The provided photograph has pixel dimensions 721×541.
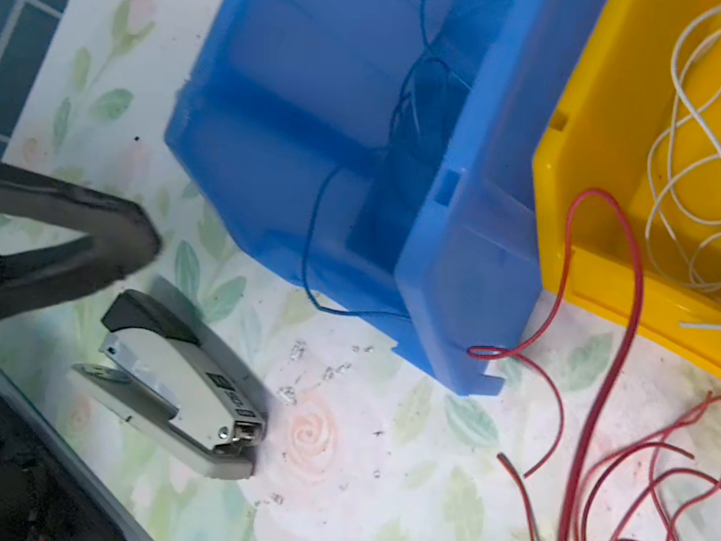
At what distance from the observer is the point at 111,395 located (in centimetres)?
41.9

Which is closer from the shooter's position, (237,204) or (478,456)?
(478,456)

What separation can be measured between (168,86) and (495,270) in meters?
0.357

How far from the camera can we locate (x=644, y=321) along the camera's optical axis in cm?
21.6

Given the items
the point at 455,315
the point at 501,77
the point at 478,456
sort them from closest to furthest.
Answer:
1. the point at 501,77
2. the point at 455,315
3. the point at 478,456

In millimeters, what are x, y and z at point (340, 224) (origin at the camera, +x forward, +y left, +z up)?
(357, 7, 24)

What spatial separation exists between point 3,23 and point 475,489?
1.979ft

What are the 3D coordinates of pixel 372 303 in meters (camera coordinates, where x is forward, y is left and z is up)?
(0.278, -0.008, -0.014)

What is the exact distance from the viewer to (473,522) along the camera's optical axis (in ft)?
0.937

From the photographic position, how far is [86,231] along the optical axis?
176 mm

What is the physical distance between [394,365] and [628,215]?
0.479 ft

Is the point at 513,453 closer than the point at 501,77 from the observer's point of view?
No

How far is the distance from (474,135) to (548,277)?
8.0 cm

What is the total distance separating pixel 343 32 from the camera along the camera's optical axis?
1.032ft

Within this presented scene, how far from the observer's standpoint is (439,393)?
31.0 centimetres

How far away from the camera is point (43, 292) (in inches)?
7.49

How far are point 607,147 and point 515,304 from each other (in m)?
0.078

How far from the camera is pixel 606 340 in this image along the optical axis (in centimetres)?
25.6

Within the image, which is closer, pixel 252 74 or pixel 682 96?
pixel 682 96

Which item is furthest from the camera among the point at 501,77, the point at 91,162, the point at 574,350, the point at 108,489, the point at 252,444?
the point at 91,162

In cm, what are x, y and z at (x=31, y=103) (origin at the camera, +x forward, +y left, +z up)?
(62.8, 26.7, 13.5)

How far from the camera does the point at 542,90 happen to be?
0.674ft

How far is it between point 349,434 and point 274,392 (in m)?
0.061
